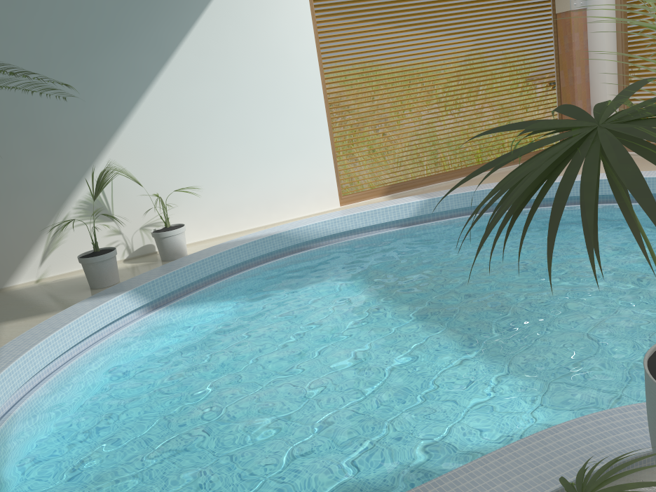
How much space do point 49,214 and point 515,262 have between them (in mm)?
5326

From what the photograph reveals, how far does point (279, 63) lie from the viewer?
8072mm

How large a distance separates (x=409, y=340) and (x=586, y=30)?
6952 millimetres

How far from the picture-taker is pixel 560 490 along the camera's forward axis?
2.51 m

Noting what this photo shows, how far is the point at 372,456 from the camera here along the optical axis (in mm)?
3463

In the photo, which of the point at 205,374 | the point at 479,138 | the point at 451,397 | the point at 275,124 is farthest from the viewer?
the point at 479,138

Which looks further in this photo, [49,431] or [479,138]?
[479,138]

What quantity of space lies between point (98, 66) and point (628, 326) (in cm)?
619

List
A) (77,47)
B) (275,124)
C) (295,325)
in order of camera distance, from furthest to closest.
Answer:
(275,124) > (77,47) > (295,325)

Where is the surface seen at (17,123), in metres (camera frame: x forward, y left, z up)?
(7.03, 3.54, 1.40)

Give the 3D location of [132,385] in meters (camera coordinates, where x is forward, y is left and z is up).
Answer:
(4.82, 1.53, -1.09)

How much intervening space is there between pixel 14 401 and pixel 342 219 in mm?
4385

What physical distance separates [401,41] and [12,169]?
561cm

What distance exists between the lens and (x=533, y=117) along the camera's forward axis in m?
14.8

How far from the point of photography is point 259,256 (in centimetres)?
762

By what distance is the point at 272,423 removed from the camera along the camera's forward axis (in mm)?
3959

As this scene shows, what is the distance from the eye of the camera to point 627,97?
1.12 m

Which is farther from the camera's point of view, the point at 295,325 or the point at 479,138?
the point at 479,138

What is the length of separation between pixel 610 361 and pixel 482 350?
0.84 metres

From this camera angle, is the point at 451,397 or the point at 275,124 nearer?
the point at 451,397

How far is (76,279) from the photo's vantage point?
7250 millimetres

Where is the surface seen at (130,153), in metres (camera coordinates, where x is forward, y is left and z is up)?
(7.56, 2.42, 1.13)

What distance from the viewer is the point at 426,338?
4.83 m
